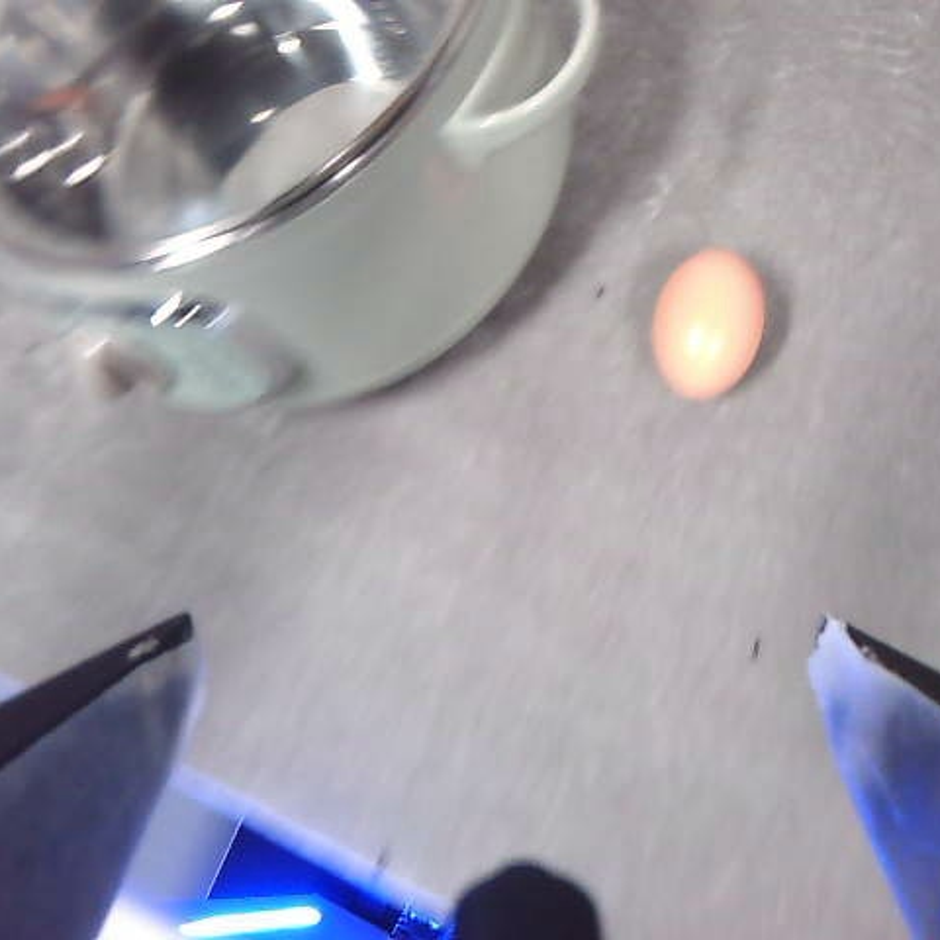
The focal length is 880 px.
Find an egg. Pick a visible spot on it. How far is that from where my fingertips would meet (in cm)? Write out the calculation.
Where the fingertips would meet: pixel (510, 637), depth ≈ 13.4 cm
Egg: pixel (711, 304), depth ≈ 34.0 cm
Forward = object depth − fingertip depth = 34.0 − 13.4 = 20.6 cm
Right of the fingertips ≈ 7.7 cm
Down from the fingertips ≈ -8.9 cm
Straight-line distance = √(forward² + right² + down²) = √(20.6² + 7.7² + (-8.9)²) = 23.7 cm
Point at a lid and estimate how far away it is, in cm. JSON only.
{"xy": [124, 132], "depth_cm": 41.9}
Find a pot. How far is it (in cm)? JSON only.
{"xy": [402, 181], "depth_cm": 28.7}
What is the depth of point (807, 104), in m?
0.398
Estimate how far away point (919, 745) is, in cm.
8.9
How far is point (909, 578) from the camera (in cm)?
32.6
